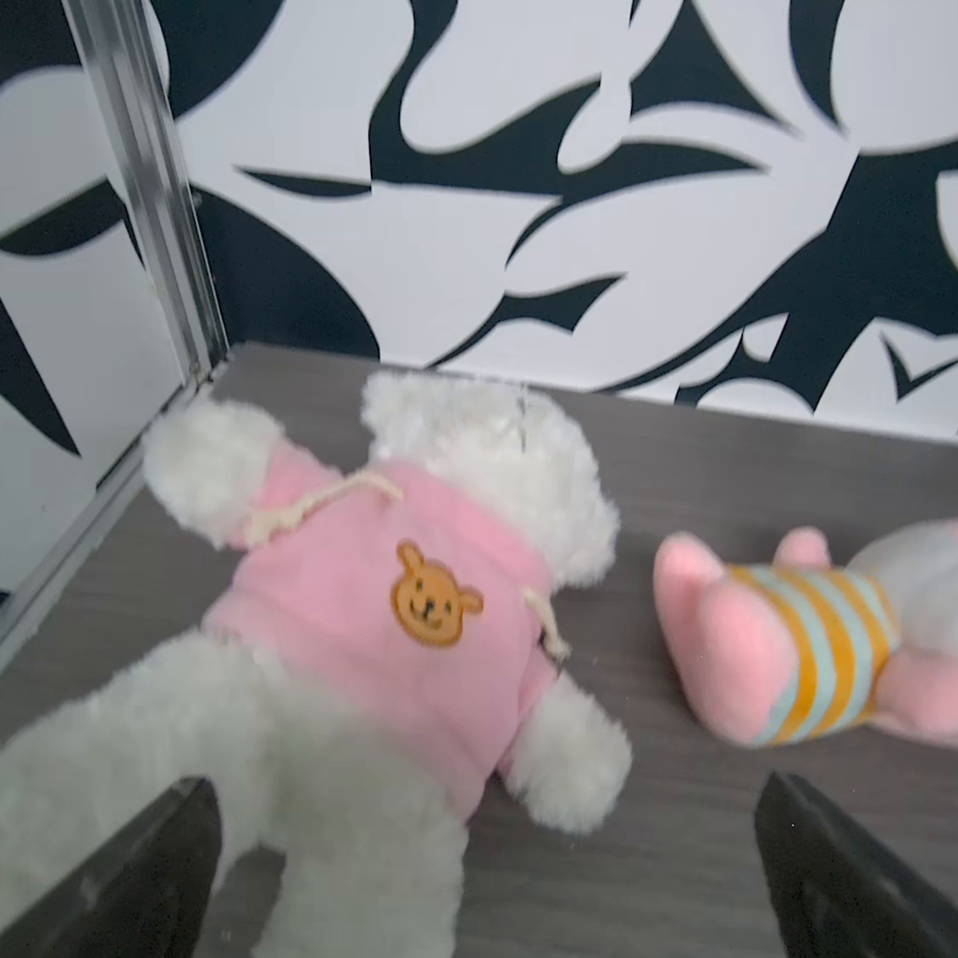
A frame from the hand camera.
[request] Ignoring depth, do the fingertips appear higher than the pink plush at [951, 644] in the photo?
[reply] no
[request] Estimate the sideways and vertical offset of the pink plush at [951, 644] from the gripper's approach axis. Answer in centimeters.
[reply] 19.1 centimeters to the right; 6.9 centimeters down
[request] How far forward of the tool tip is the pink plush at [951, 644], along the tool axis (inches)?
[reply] 4.6 inches
